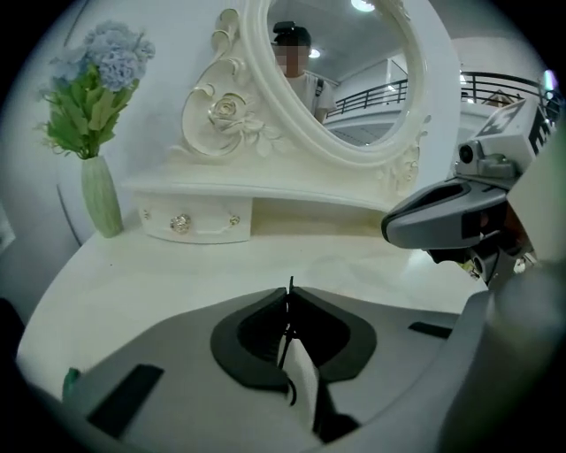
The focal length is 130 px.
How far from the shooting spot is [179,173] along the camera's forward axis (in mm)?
210

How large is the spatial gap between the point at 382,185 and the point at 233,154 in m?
0.395

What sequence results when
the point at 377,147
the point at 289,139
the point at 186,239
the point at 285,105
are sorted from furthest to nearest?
the point at 377,147
the point at 289,139
the point at 285,105
the point at 186,239

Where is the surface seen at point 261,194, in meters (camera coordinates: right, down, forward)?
(-0.025, -0.034, 0.149)

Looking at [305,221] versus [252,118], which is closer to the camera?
[252,118]

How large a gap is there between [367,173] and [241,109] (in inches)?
12.58

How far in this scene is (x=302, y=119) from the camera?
0.667 feet

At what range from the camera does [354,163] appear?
27.1 centimetres

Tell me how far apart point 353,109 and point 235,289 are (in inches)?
219.67

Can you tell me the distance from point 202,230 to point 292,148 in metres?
0.217

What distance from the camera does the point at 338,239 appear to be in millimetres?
260

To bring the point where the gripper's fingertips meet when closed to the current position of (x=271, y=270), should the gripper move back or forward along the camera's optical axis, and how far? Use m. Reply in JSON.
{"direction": "forward", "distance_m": 0.056}

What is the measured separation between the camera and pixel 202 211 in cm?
15.0

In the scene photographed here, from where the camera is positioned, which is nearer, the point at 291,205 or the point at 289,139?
the point at 289,139

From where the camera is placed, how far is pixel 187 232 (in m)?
0.152

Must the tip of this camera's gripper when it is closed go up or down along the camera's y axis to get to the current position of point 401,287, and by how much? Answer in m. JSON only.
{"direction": "down", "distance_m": 0.057}

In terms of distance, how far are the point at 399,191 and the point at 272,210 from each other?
416 millimetres

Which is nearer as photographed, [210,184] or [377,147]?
[210,184]

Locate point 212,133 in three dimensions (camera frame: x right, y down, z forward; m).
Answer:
(-0.124, -0.161, 0.192)

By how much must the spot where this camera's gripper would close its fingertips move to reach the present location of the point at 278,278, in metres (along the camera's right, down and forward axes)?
(-0.014, 0.013, 0.047)

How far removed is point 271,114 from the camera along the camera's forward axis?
0.661 feet

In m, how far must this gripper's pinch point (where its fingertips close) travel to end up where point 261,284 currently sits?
0.050

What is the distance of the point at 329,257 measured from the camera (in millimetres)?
208

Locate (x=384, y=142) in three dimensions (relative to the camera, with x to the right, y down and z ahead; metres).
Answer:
(0.278, -0.227, 0.281)

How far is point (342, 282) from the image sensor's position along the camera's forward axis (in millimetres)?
169

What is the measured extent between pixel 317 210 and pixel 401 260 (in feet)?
0.764

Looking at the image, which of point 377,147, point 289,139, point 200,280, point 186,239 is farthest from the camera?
point 377,147
